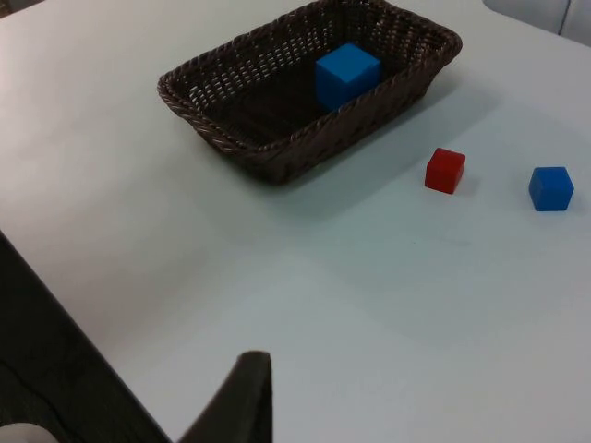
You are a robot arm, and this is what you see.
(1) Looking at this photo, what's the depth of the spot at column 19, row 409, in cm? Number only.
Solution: 126.8
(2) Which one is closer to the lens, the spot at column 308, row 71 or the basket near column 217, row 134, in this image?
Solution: basket near column 217, row 134
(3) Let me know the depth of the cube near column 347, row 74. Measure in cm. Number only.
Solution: 58.0
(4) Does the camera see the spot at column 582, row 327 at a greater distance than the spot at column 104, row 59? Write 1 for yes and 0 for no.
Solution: 0
